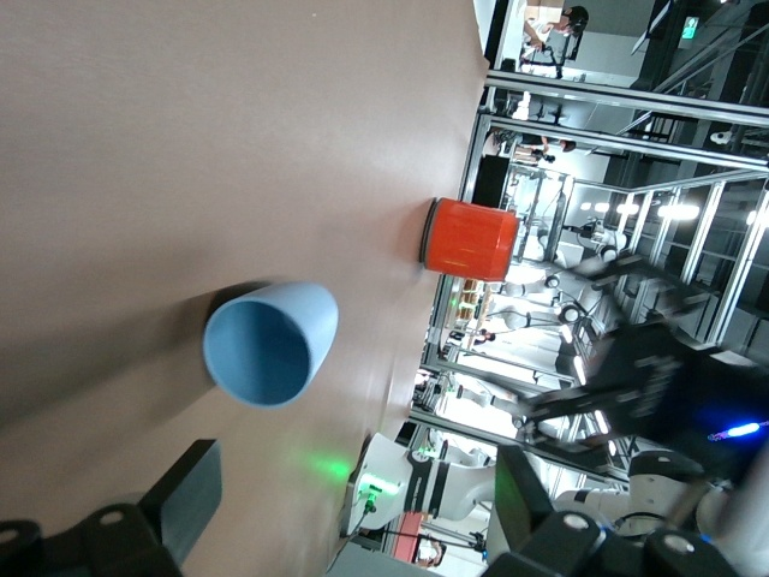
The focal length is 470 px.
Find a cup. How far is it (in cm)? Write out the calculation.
Location: (268, 339)
Edge pixels: (203, 344), (331, 344)
Apparent size = 331 - 203 = 128 px
Actual size ~ 9.3 cm
Depth = focal length * actual size / apparent size = 470 * 9.3 / 128 = 34.1 cm
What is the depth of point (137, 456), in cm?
27.9
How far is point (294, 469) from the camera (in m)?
0.58
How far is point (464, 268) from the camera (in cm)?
112.1
